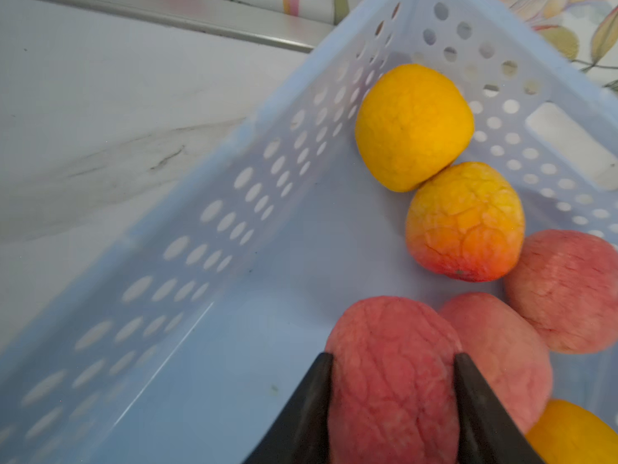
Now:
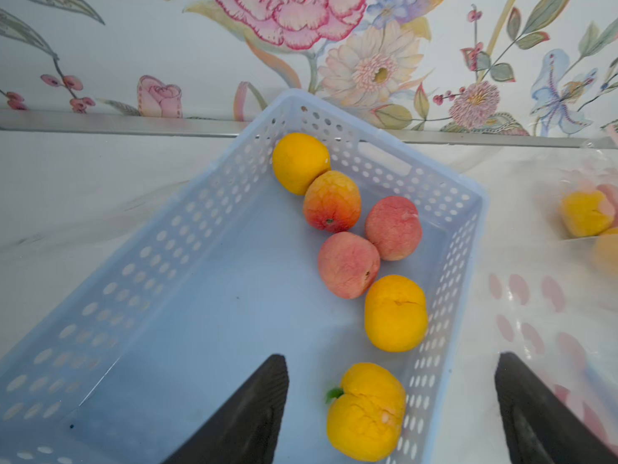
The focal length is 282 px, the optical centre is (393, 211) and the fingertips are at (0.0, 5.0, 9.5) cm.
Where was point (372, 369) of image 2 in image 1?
out of view
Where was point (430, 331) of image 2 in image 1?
out of view
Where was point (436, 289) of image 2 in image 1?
out of view
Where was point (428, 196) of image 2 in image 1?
out of view
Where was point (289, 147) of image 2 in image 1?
[406, 99]
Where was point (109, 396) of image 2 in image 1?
out of view
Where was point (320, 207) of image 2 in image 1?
[455, 251]
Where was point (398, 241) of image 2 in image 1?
[593, 340]
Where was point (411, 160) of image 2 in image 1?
out of view
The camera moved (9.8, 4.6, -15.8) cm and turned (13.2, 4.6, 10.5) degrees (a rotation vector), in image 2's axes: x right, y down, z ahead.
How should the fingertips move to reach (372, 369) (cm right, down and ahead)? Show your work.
Same point in image 1: out of view, so can't triangulate
Depth by eye ≈ 23.0 cm
Right of the camera ≈ -1.7 cm
Down from the camera ≈ 12.1 cm
Offset = (right, down, depth) − fingertips = (-1.7, 12.1, 23.0) − (0.0, 5.0, 9.5) = (-1.7, 7.1, 13.5) cm
Between the fingers? no
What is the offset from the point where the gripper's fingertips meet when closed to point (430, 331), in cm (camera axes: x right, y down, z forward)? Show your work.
Same point in image 1: out of view, so can't triangulate
Depth by eye ≈ 27.2 cm
Right of the camera ≈ 3.5 cm
Down from the camera ≈ 10.8 cm
Offset = (right, down, depth) − fingertips = (3.5, 10.8, 27.2) − (0.0, 5.0, 9.5) = (3.5, 5.8, 17.7) cm
Between the fingers? no
